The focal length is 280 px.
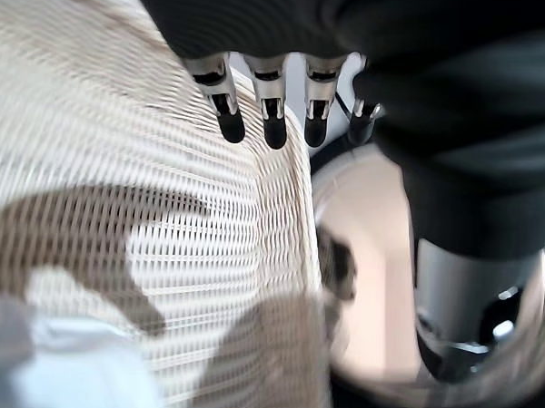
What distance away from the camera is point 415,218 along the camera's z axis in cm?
7.1

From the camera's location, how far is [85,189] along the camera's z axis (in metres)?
0.217

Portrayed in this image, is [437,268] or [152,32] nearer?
[437,268]

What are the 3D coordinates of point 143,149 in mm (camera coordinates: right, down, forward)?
(-113, -48, 258)

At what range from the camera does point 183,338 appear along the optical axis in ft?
0.757

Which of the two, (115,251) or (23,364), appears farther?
(115,251)

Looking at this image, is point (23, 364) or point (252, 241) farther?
point (252, 241)

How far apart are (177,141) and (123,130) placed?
4.6cm

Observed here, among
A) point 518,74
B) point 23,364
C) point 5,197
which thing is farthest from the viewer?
point 5,197

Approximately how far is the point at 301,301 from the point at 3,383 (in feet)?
0.692

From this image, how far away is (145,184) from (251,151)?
0.130 m

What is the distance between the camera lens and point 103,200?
222 mm

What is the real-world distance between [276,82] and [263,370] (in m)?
0.251

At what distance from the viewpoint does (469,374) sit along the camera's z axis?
88 mm

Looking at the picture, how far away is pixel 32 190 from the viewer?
0.632ft

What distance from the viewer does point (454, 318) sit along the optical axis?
0.076 meters

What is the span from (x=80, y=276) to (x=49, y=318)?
42mm

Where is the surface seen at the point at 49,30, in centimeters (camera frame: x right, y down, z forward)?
(-15.3, -11.9, 20.7)

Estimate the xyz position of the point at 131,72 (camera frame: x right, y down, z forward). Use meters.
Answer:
(-0.116, -0.109, 0.247)

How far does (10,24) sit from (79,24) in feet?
0.132

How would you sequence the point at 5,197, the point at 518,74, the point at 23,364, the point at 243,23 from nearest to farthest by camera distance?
the point at 518,74 → the point at 243,23 → the point at 23,364 → the point at 5,197

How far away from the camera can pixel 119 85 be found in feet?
0.822

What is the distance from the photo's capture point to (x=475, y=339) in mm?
77
